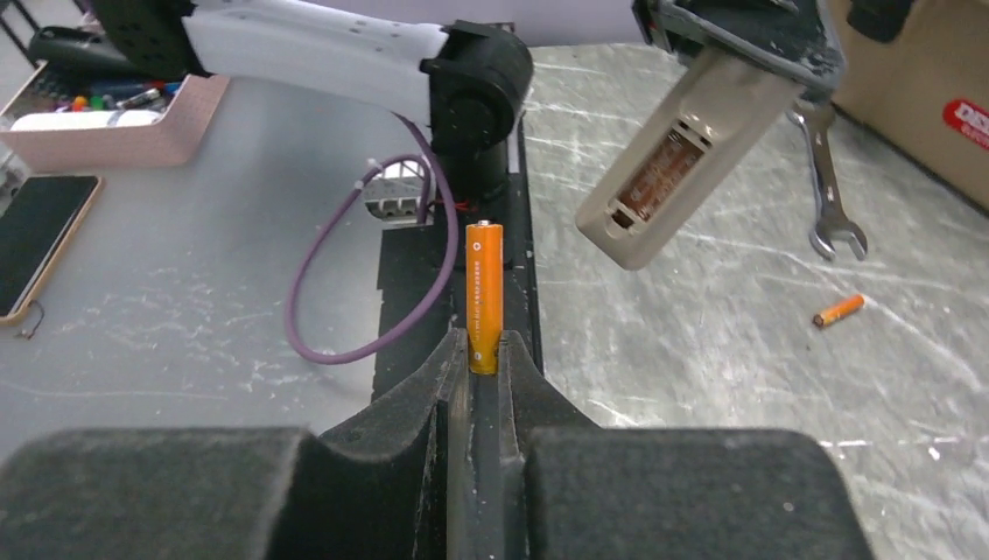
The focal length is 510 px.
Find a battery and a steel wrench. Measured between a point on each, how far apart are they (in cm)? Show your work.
Battery: pixel (485, 236), depth ≈ 14.0 cm
Steel wrench: pixel (812, 117), depth ≈ 52.7 cm
Offset across the image ≈ 36.5 cm
Depth offset = 52.7 - 14.0 = 38.7 cm
Total distance = √(offset across the image² + depth offset²) = √(36.5² + 38.7²) = 53.2 cm
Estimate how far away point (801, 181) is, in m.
0.48
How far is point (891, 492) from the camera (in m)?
0.32
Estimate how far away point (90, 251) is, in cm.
45.7
